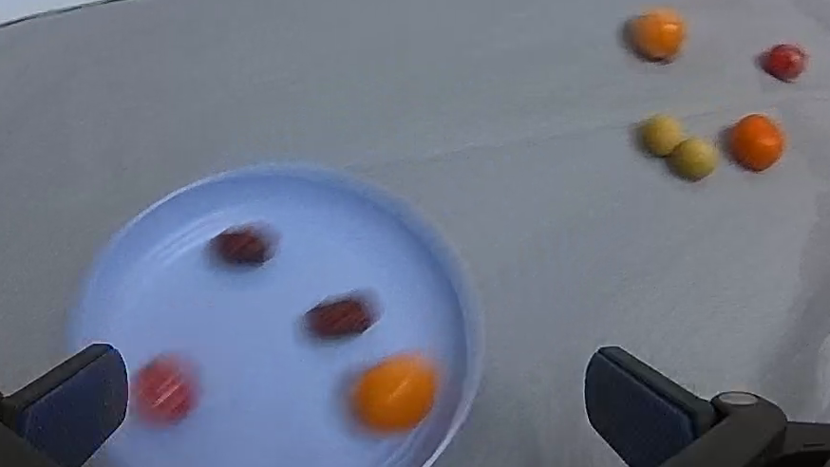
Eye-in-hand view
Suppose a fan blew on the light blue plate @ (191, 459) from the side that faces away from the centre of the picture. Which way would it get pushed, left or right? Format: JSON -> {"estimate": "right"}
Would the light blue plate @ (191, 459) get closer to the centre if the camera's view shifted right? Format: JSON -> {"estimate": "no"}
